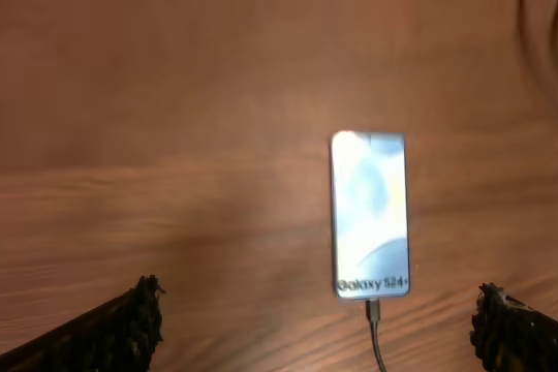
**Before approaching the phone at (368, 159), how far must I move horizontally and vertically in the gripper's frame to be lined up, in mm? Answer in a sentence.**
The in-plane displacement from the gripper axis to the phone at (368, 159) amounts to 46 mm to the right and 51 mm down.

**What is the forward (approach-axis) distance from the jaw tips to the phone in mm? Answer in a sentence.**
Counting only the direction the gripper points, the phone is ahead of the jaw tips by 240 mm.

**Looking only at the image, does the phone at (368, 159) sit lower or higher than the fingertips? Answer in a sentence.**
In the image, the phone at (368, 159) appears higher than the fingertips.

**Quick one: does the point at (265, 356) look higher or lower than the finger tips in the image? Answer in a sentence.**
The point at (265, 356) is lower in the image.

